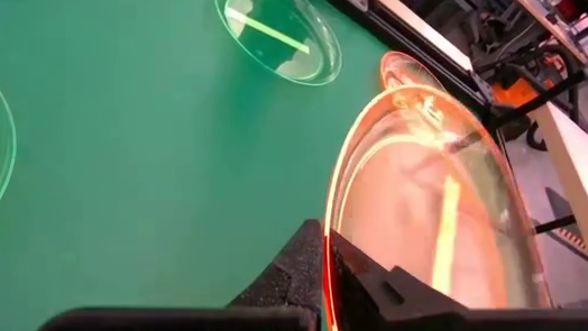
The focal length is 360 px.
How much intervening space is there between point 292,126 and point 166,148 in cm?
12.1

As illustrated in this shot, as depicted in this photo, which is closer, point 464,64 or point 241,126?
point 241,126

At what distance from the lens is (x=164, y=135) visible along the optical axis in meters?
0.245

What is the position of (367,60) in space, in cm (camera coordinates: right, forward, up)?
(9.4, 47.0, 13.5)

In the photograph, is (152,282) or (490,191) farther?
(152,282)

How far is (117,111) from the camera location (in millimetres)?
233

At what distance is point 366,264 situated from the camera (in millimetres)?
75

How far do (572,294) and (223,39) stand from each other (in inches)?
113.69

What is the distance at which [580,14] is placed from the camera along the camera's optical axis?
305.9cm

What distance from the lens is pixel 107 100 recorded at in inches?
9.13

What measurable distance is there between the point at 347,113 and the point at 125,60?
0.724 ft

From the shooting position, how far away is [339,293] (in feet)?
0.276

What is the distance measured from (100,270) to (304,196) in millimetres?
158

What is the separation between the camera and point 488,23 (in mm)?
3258

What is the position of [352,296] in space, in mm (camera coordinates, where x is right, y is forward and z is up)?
(12, 74, -27)

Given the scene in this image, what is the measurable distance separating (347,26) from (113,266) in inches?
16.19

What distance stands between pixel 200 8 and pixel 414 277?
0.326 metres

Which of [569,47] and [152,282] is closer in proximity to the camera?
[152,282]

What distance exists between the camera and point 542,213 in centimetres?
265.4

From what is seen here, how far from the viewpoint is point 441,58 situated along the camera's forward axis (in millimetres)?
589

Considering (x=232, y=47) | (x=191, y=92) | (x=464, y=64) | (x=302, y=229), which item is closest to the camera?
(x=302, y=229)

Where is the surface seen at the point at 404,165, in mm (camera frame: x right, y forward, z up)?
(46, 153, 0)

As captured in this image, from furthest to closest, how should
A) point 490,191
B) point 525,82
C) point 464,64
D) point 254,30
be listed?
point 525,82, point 464,64, point 254,30, point 490,191
